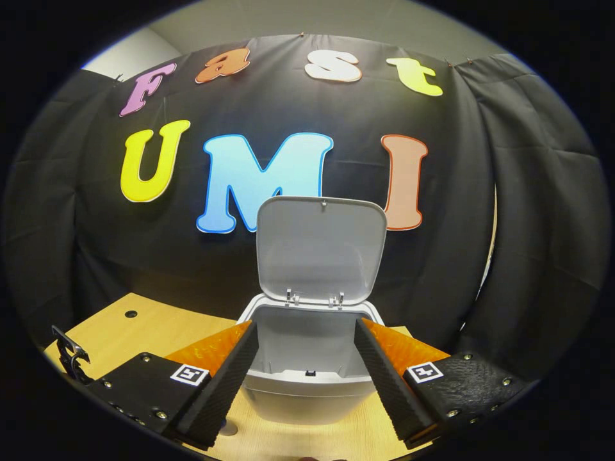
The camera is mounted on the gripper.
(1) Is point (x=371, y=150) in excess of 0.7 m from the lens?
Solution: Nope
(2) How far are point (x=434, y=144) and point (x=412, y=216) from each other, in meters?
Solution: 0.277 m
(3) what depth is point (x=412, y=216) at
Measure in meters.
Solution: 0.517 m
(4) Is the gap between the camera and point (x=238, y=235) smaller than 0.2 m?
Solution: Nope
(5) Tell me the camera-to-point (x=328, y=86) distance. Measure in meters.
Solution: 0.470 m
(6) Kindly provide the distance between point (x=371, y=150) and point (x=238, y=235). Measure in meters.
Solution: 0.435 m
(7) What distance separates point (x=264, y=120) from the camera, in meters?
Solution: 0.475 m
